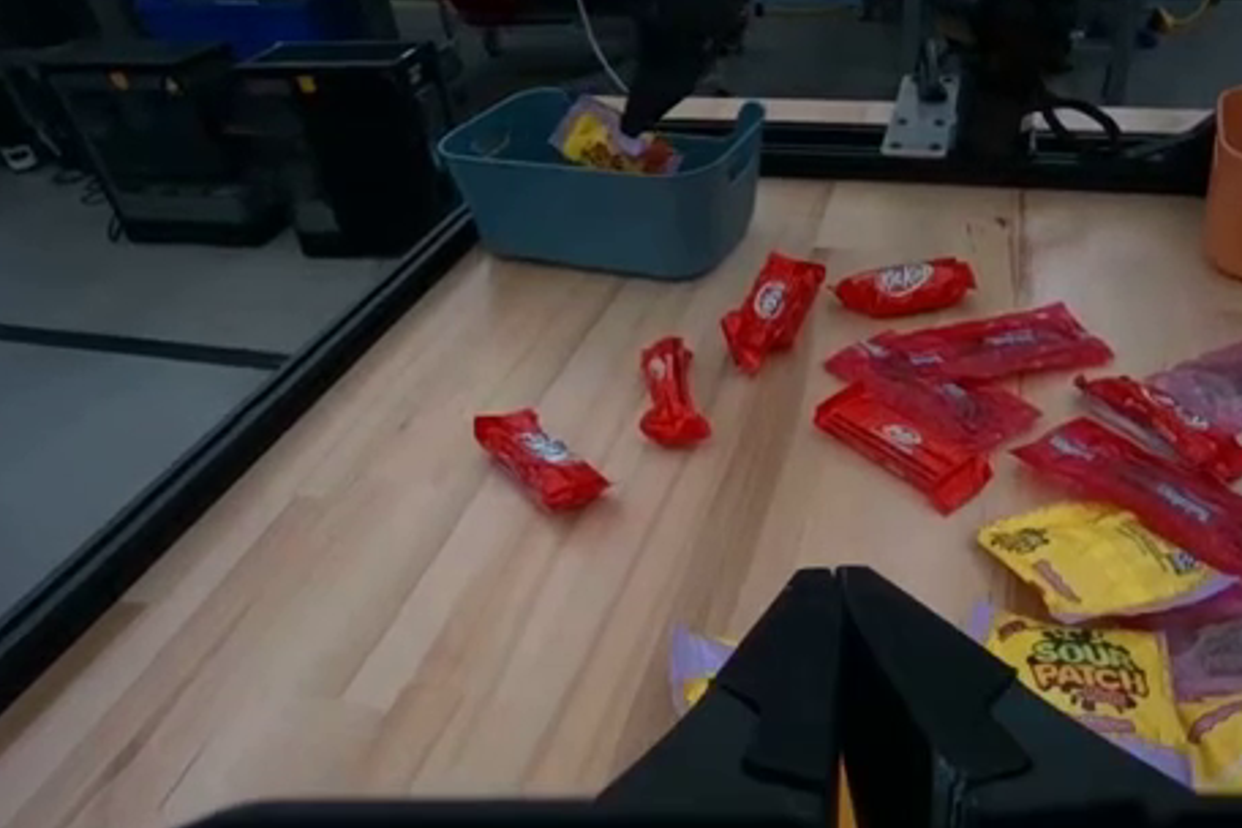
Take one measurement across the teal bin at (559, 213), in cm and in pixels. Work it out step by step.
Actual size ≈ 19.9 cm
Opposite edges: (454, 176), (756, 193)
Apparent size = √((756 - 454)² + (193 - 176)²) = 302 px
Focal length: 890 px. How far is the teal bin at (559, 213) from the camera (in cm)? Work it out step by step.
Distance from the camera = focal length · actual size / apparent size = 890 · 19.9 / 302 = 58.6 cm
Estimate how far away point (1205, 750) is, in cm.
29.2
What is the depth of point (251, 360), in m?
2.092
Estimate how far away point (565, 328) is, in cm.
54.7
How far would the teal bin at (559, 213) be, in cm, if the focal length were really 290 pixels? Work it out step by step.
Distance from the camera = focal length · actual size / apparent size = 290 · 19.9 / 302 = 19.1 cm
